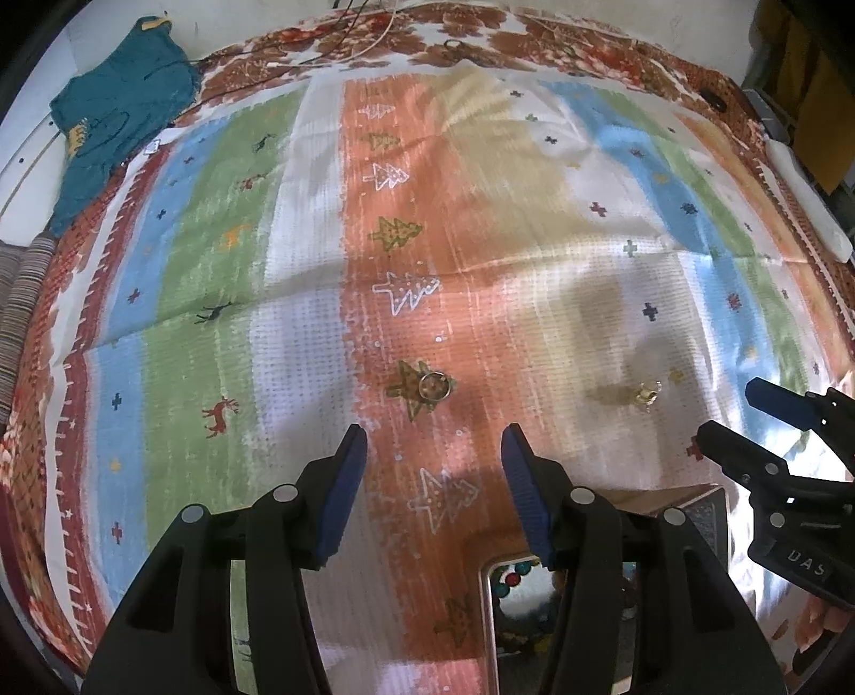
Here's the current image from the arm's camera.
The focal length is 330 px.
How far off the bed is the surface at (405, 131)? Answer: It's 0.0 centimetres up.
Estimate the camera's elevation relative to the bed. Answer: It's 18.8 centimetres up.
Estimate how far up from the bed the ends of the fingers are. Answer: I'd estimate 5.4 centimetres.
